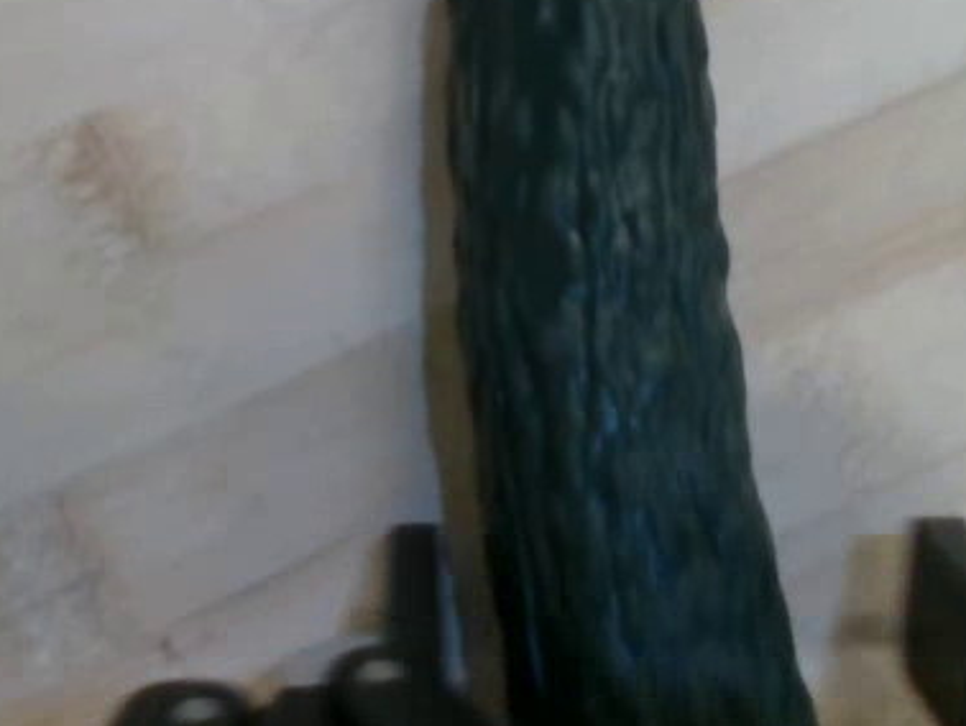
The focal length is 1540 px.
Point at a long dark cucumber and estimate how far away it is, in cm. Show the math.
Pixel: (632, 561)
Endpoints: (462, 305), (727, 262)
Size in the image = √((727 - 462)² + (305 - 262)²) = 268 px
Real size ≈ 3.3 cm
Depth = focal length × real size / size in the image = 1540 × 3.3 / 268 = 19.0 cm
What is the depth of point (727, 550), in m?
0.18
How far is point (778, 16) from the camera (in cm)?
23.3
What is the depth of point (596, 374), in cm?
18.2
